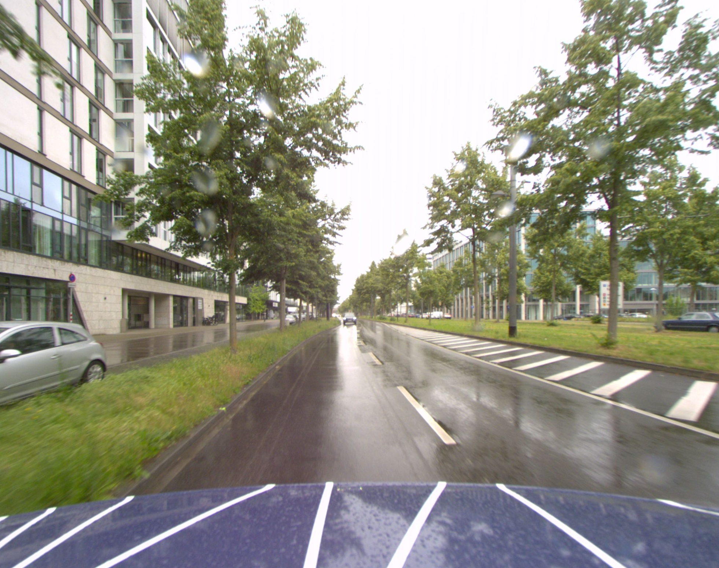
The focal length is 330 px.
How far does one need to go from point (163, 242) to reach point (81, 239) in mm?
6093

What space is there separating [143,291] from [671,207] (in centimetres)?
3772

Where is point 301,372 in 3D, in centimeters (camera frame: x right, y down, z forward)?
(-162, 246, 892)

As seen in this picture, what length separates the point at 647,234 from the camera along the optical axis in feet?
67.1

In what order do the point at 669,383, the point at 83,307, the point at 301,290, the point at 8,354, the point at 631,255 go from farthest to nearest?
the point at 301,290 → the point at 631,255 → the point at 83,307 → the point at 669,383 → the point at 8,354

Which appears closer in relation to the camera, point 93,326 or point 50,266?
point 50,266

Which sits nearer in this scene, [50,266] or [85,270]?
[50,266]

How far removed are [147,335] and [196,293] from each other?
1588 cm

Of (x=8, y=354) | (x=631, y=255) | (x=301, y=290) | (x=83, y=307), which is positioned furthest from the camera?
(x=301, y=290)

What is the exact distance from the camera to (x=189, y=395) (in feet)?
17.1

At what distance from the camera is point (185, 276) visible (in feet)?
116

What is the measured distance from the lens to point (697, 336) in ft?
67.6

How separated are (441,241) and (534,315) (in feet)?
232

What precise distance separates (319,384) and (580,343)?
45.7ft

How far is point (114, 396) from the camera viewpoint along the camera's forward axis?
507cm

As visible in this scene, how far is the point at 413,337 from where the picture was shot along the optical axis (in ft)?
74.4

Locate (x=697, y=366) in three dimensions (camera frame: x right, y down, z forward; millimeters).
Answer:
(8248, 2072, 8801)

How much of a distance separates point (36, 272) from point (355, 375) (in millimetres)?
19348

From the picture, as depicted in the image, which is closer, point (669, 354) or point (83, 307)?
point (669, 354)

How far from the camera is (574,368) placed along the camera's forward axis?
9736 mm

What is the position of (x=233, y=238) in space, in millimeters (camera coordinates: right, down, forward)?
(-4061, -1425, 10494)

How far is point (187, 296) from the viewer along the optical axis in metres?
35.5

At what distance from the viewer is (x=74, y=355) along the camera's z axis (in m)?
5.82
